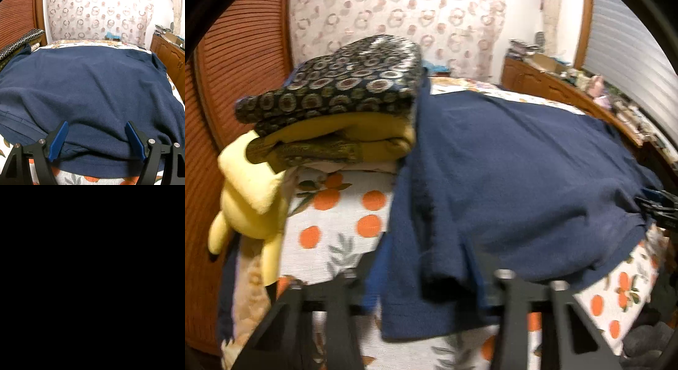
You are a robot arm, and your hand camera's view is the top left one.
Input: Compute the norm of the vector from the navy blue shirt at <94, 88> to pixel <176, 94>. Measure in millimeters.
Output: Straight line: 193 mm.
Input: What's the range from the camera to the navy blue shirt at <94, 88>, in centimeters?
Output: It's roughly 15.9 cm from the lens.
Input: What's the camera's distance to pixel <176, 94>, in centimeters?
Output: Close to 16.0 cm.
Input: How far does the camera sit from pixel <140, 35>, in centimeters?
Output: About 154.1 cm.
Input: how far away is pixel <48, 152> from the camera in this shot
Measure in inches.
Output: Roughly 2.3 in from the viewpoint.
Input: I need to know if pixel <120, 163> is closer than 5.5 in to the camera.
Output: Yes.
